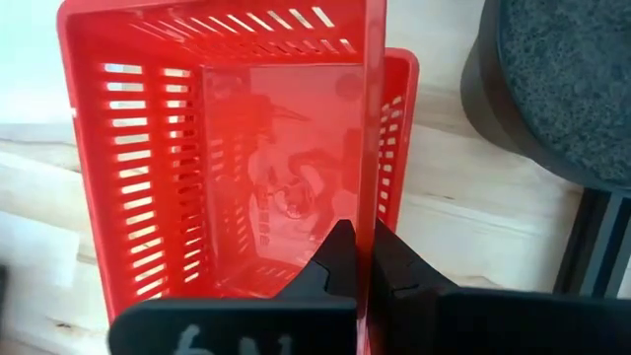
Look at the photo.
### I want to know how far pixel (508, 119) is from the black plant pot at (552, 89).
Around 18 mm

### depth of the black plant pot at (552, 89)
Around 114 mm

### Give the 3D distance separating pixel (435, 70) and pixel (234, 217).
Around 151 mm

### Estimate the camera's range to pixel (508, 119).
Around 117 mm

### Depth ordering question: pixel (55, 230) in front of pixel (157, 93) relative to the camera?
No

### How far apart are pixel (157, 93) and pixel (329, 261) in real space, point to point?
Around 119 mm

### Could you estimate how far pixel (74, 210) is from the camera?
Around 236 mm

